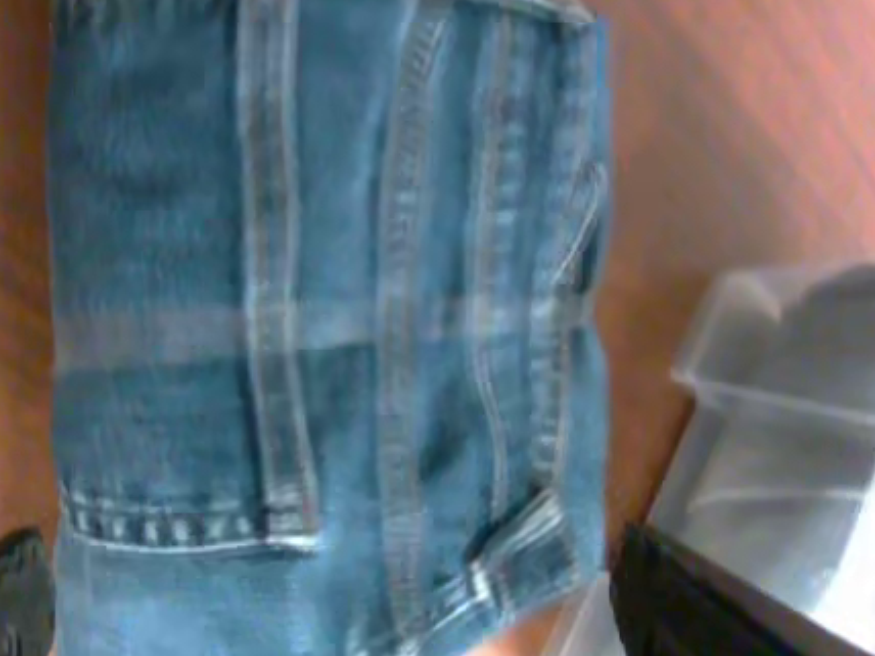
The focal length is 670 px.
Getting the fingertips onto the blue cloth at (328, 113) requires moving 2mm left, 46mm up and 109mm forward.
